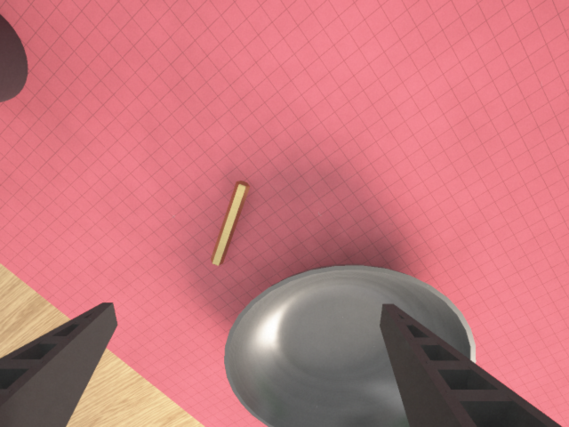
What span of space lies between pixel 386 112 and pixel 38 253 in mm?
255

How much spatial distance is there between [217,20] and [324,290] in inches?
7.05

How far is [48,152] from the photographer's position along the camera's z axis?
213 mm

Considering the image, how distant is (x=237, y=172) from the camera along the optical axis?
0.696 feet

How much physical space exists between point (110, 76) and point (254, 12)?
3.48 inches

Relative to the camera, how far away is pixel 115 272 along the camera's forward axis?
0.817 ft

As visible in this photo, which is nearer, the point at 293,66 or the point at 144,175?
the point at 293,66

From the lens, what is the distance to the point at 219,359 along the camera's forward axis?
0.280 metres

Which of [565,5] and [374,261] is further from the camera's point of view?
[374,261]

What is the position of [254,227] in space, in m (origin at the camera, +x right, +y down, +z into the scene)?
(-0.020, 0.009, 0.227)

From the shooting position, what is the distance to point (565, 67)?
179 millimetres

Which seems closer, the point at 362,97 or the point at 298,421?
the point at 362,97

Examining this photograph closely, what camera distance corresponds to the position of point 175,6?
0.580 ft

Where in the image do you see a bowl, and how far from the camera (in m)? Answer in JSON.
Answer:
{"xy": [332, 346], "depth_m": 0.262}

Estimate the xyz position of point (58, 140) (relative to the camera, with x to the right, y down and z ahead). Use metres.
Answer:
(-0.139, -0.045, 0.210)

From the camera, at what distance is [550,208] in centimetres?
21.1

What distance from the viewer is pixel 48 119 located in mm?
205

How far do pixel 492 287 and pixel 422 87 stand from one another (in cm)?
14.8
